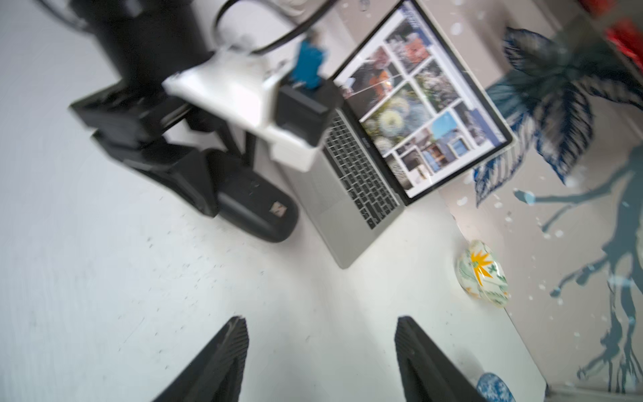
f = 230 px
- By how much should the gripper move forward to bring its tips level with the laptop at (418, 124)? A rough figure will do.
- The laptop lies ahead of the gripper tips, along the gripper axis, by 0.38 m.
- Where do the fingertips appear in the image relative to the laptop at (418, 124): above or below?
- In the image, the fingertips are below the laptop at (418, 124).
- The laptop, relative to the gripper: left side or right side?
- Horizontally, the laptop is offset from the gripper to the right.
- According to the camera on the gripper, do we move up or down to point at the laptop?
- Seen from the hand camera, aiming at the laptop calls for a shift up.
